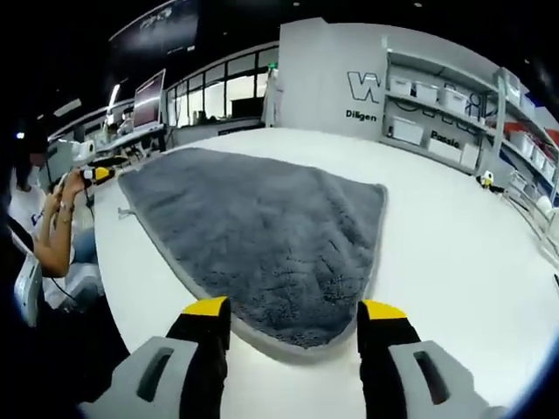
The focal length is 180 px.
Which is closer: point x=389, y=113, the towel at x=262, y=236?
the towel at x=262, y=236
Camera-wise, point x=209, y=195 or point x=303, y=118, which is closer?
point x=209, y=195
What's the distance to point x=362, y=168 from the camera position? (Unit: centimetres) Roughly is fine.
about 44 cm
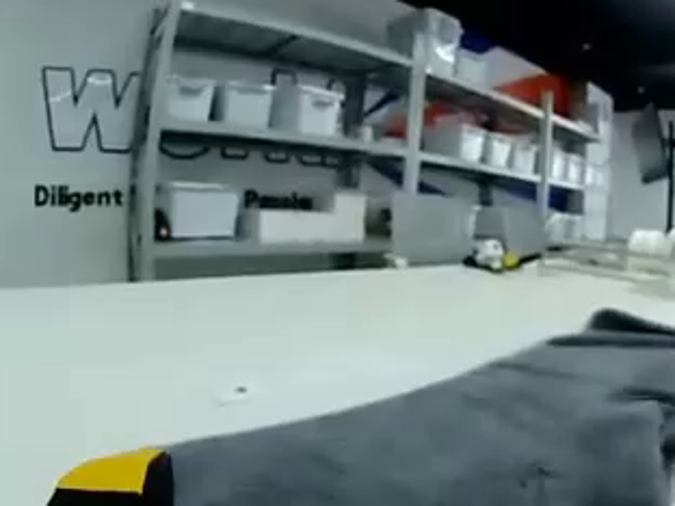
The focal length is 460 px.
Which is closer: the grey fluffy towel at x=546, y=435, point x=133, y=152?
the grey fluffy towel at x=546, y=435
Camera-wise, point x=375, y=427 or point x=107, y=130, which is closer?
point x=375, y=427
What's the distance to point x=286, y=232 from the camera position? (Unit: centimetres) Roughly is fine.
about 249 cm
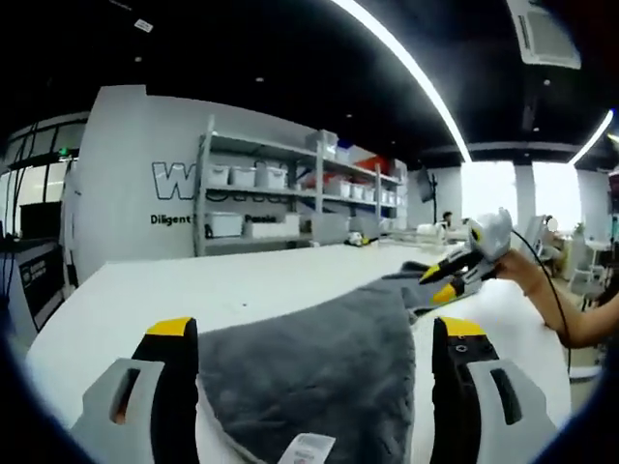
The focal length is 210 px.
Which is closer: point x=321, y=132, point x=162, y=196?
point x=162, y=196
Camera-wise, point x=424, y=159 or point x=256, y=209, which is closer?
point x=256, y=209
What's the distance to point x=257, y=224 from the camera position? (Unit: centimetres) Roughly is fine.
about 237 cm
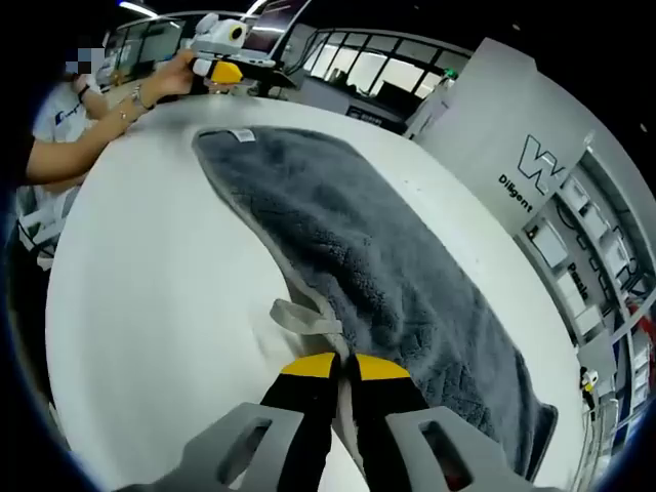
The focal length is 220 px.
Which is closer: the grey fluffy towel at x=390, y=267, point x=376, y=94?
the grey fluffy towel at x=390, y=267
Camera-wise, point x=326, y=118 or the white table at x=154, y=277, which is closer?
the white table at x=154, y=277
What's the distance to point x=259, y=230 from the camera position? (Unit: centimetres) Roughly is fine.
about 19 cm
